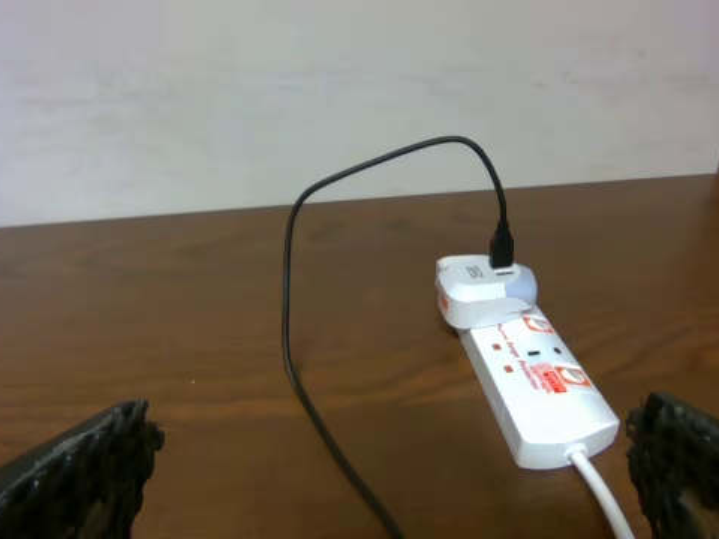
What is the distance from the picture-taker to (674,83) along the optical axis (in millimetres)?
584

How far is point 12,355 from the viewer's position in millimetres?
394

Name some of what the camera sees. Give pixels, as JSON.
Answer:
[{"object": "cable", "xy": [288, 351]}]

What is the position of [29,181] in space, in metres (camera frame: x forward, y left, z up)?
(0.573, 0.379, 0.101)

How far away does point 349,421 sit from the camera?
0.31 m

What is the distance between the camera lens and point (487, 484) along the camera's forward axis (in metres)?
0.27

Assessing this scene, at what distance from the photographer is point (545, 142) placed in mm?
610

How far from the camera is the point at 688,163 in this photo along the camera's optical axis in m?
0.64

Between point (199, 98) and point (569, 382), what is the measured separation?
47.4 centimetres

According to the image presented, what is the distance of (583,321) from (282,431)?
24.8 cm

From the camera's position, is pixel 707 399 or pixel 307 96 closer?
pixel 707 399

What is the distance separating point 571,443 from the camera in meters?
0.26

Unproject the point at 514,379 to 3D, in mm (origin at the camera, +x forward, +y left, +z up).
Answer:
(299, -97, -69)

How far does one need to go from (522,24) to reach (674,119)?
0.819 ft

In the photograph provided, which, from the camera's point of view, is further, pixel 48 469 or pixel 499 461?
pixel 499 461

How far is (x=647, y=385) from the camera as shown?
12.60 inches

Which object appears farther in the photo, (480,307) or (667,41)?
(667,41)

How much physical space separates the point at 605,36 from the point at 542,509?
536 millimetres
